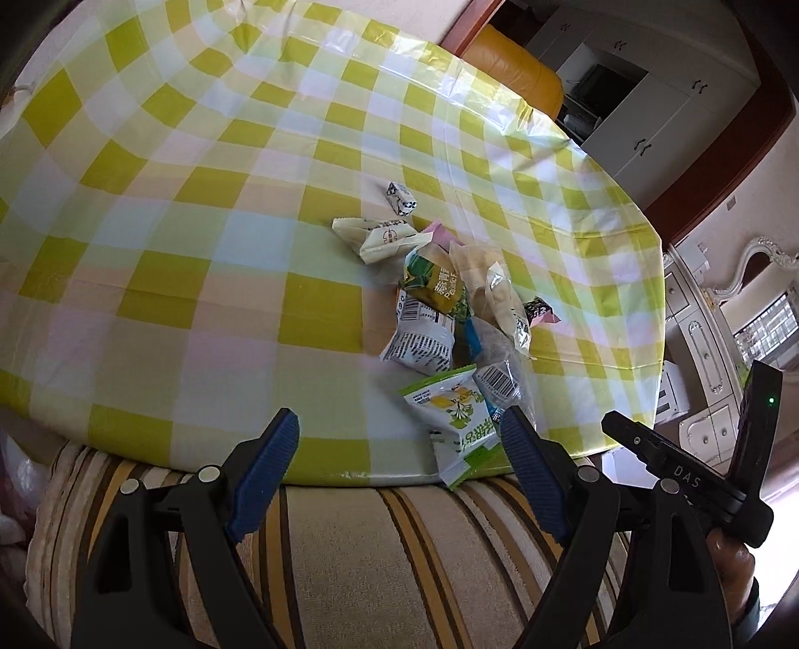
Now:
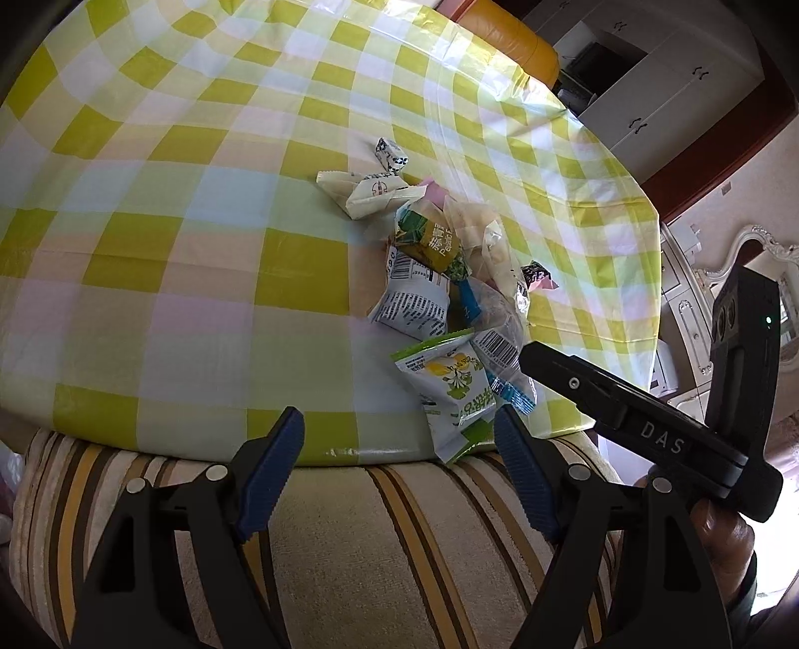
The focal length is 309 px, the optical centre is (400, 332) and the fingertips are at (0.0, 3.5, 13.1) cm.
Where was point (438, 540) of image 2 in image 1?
[439, 551]
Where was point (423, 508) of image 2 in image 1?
[426, 523]
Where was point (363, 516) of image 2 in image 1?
[373, 528]
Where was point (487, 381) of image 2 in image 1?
[488, 412]
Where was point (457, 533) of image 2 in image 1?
[457, 546]
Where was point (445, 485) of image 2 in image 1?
[447, 505]
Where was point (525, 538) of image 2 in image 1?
[521, 553]
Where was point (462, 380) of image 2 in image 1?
[464, 411]
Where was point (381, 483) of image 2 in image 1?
[389, 501]
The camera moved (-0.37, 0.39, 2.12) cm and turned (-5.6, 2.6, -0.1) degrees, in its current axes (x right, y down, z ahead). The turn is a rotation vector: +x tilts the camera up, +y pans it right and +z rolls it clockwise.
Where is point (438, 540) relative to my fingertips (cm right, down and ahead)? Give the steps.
In image 1: (439, 551)
Lens distortion: too large to triangulate
Depth ~ 11.3 cm
Right of the camera ~ 1.7 cm
Down from the camera ~ 9.2 cm
From the fingertips = (right, down, depth) - fingertips = (1.7, 9.2, 11.3) - (0.0, 3.5, 13.1) = (1.7, 5.7, -1.8) cm
Between the fingers? no
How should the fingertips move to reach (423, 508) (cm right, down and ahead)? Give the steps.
In image 1: (426, 523)
Lens distortion: too large to triangulate
Depth ~ 12.8 cm
Right of the camera ~ 1.1 cm
Down from the camera ~ 8.3 cm
From the fingertips = (right, down, depth) - fingertips = (1.1, 8.3, 12.8) - (0.0, 3.5, 13.1) = (1.1, 4.8, -0.3) cm
Between the fingers? no
